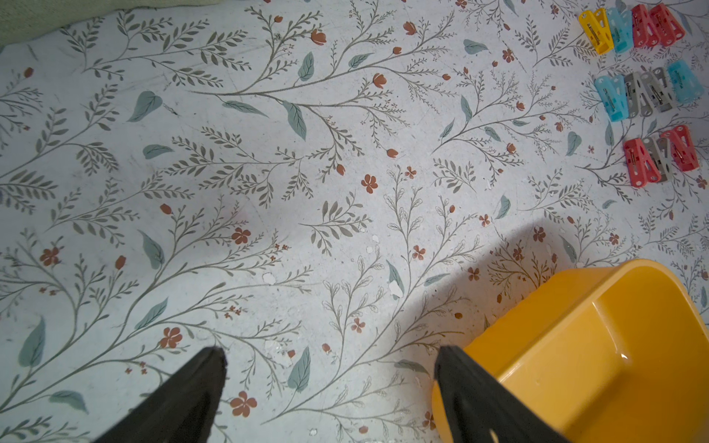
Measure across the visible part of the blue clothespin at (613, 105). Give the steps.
True size ≈ 5.5 cm
Opposite edges: (608, 77), (616, 121)
Size in the image = √((616 - 608)² + (121 - 77)²) = 45 px
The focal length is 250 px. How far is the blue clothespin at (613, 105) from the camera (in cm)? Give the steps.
Depth = focal length · true size / size in the image = 250 · 5.5 / 45 = 30.6 cm
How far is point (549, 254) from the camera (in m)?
0.281
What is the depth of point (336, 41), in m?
0.256
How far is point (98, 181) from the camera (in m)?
0.203
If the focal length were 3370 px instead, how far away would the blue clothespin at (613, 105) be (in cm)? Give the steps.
Depth = focal length · true size / size in the image = 3370 · 5.5 / 45 = 411.9 cm
